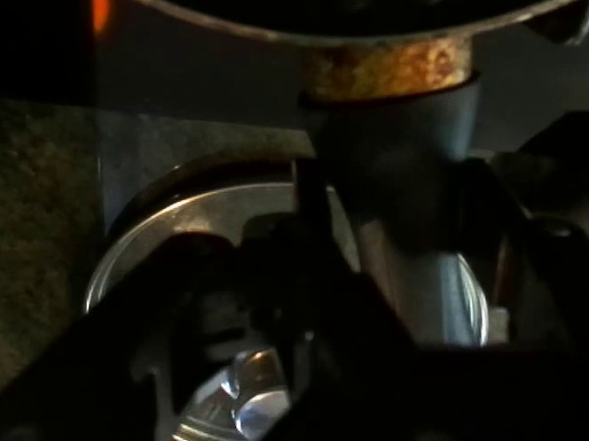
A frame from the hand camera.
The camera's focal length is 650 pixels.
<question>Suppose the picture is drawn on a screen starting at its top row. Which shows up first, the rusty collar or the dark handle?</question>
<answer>the rusty collar</answer>
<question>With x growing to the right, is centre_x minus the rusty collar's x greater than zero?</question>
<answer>no</answer>
